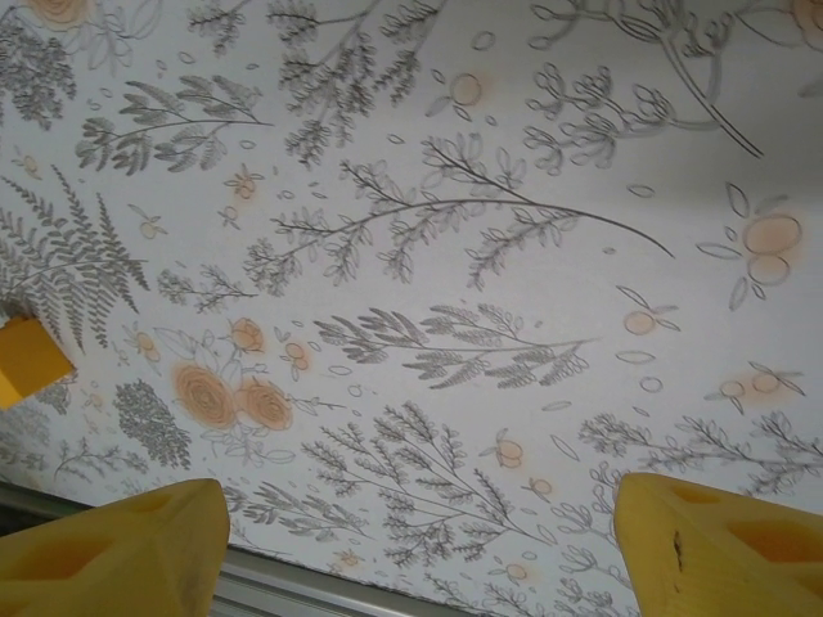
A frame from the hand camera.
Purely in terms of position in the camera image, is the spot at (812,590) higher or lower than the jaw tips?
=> Lower.
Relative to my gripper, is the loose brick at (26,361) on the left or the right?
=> Left.
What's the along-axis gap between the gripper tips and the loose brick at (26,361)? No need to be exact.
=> 18 cm.
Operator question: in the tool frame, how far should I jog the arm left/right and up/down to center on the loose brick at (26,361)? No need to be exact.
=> 22 cm left, then 8 cm down.
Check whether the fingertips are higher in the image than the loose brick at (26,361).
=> No.
